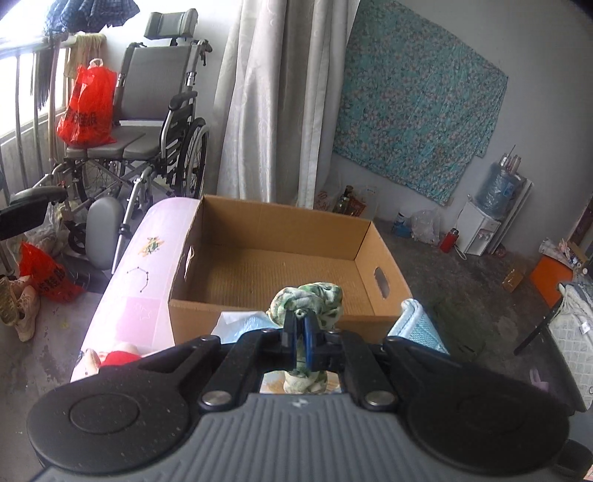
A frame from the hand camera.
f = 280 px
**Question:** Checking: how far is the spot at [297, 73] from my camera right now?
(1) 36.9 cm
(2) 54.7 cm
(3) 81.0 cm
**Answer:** 3

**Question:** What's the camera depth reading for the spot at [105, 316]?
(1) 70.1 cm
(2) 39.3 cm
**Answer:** 2

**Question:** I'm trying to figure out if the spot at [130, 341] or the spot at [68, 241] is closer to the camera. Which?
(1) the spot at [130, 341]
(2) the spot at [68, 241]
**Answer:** 1

